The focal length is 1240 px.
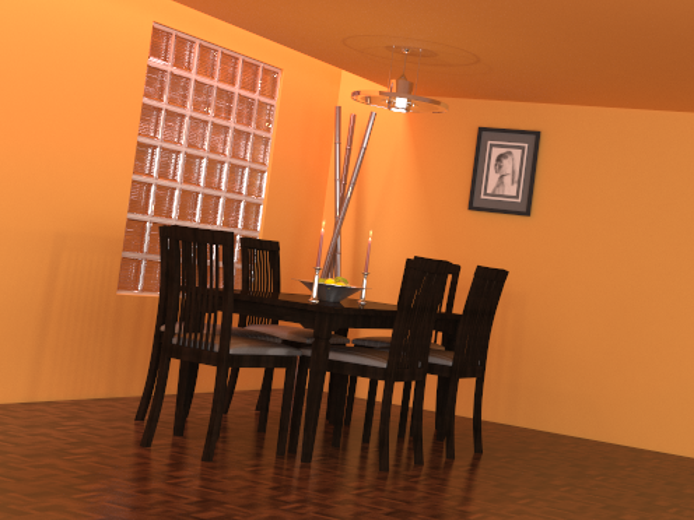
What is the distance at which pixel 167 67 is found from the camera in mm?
5859

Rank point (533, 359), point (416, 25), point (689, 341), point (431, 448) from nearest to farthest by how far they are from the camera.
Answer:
1. point (416, 25)
2. point (431, 448)
3. point (689, 341)
4. point (533, 359)

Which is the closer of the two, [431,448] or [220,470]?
[220,470]

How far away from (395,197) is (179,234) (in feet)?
8.58

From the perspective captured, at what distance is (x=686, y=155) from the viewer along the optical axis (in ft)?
20.1

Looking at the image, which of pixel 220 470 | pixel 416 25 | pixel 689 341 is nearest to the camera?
pixel 220 470

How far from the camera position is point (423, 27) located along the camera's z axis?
16.2 feet

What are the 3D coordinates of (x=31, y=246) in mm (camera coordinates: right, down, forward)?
(-1282, -55, 5224)

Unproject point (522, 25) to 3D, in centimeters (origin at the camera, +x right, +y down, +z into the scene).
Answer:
(66, -88, 463)

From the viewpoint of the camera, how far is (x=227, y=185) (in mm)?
6348

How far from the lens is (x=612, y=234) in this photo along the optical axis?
6.29 meters

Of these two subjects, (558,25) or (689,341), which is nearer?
(558,25)

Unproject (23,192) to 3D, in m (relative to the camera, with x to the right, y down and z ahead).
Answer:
(-1.30, -0.27, 5.15)

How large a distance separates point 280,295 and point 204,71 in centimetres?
152

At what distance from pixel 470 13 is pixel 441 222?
235cm

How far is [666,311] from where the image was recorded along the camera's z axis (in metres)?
6.12

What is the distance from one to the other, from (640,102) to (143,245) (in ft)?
8.19

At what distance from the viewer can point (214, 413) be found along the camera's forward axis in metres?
4.38

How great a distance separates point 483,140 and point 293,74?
1.08 metres

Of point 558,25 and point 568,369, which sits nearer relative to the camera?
point 558,25

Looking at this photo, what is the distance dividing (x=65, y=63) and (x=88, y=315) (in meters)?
1.10

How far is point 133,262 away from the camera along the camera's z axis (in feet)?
19.0

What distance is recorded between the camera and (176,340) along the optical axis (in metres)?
4.52
